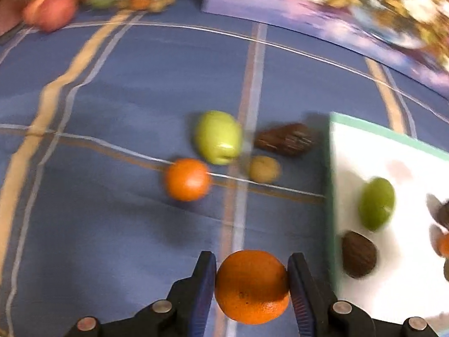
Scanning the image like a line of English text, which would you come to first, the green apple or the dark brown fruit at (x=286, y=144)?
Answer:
the green apple
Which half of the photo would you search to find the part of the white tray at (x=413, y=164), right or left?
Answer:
right
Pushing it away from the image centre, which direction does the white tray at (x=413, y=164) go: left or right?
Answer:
right
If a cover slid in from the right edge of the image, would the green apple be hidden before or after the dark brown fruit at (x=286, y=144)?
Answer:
after
